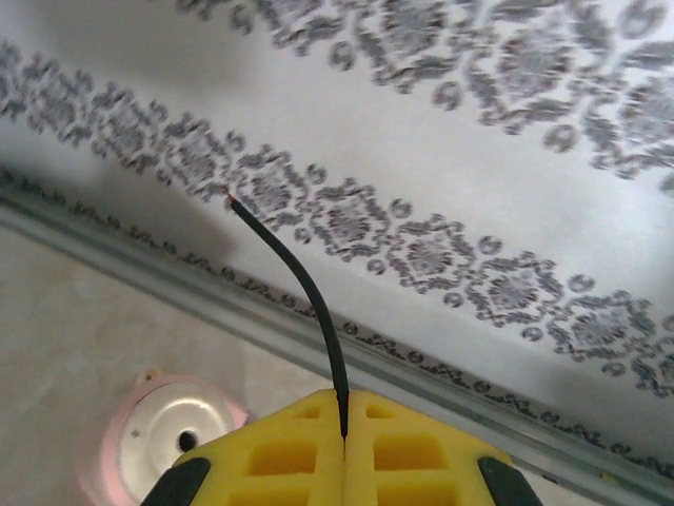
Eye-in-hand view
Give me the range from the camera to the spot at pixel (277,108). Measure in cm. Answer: Its depth is about 24.6 centimeters.
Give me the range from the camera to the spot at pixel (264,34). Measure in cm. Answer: Its depth is about 22.0 centimeters.
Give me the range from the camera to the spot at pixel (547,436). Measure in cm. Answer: Its depth is about 32.2 centimeters.
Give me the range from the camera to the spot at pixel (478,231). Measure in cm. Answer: Its depth is about 25.2 centimeters.
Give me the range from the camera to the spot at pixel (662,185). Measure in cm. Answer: Its depth is about 19.9 centimeters.
